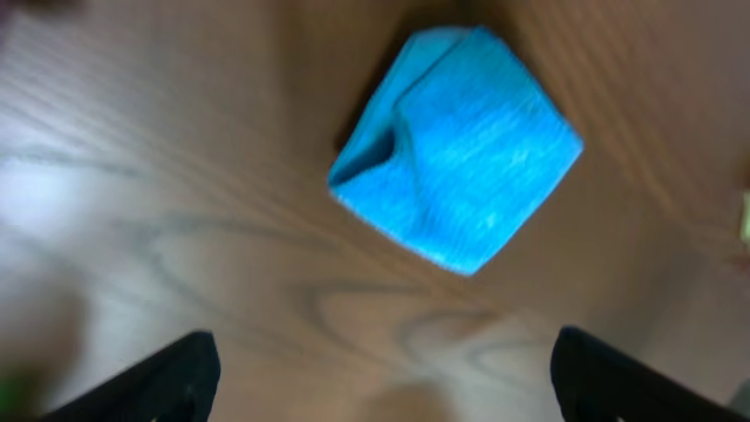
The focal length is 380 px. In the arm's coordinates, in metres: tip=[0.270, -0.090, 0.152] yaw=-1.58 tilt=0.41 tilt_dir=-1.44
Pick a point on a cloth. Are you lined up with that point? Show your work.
Cloth: at (462, 150)
Spot straight below the gripper: (271, 171)
Error right in the picture ≈ 0.110 m
Error up in the picture ≈ 0.012 m
Picture right, in the arm's axes = (cos(yaw), sin(yaw)) = (cos(-1.58), sin(-1.58)) = (-0.009, -1.000)
Picture up, in the arm's axes = (-sin(yaw), cos(yaw)) = (1.000, -0.009)
Move = error right × picture right + error up × picture up = 0.110 × (-0.009, -1.000) + 0.012 × (1.000, -0.009) = (0.011, -0.110) m
New position = tip + move = (0.270, -0.090) + (0.011, -0.110) = (0.281, -0.200) m
Length of the move = √(0.011² + (-0.110)²) = 0.111 m
Lined up (within 0.02 m)? 0.111 ≥ 0.02, so no
